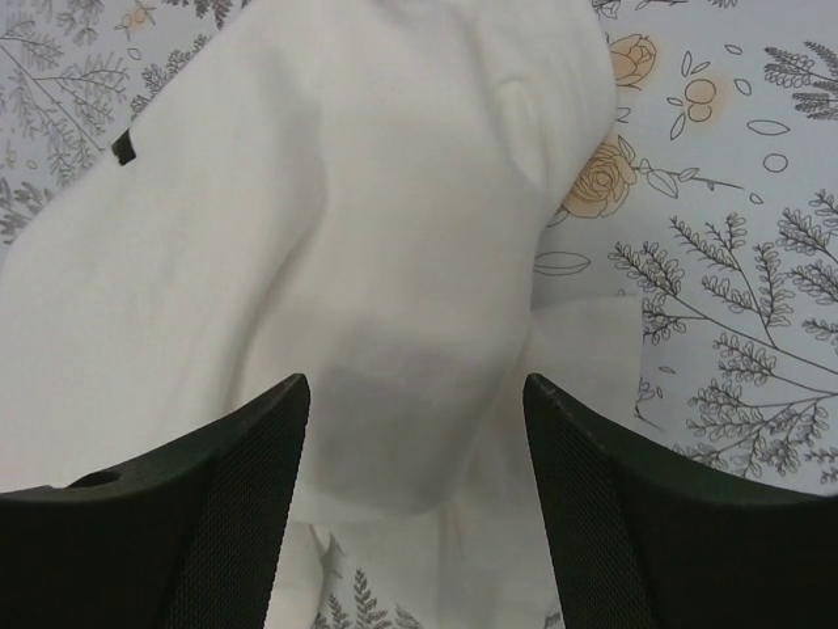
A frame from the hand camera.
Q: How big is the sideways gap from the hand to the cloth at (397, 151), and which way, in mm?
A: Left by 6 mm.
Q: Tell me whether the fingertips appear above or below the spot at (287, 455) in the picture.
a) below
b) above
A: b
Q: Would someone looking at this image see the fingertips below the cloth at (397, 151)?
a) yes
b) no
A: a
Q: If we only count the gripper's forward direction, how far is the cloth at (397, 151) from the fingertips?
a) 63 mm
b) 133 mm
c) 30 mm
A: a
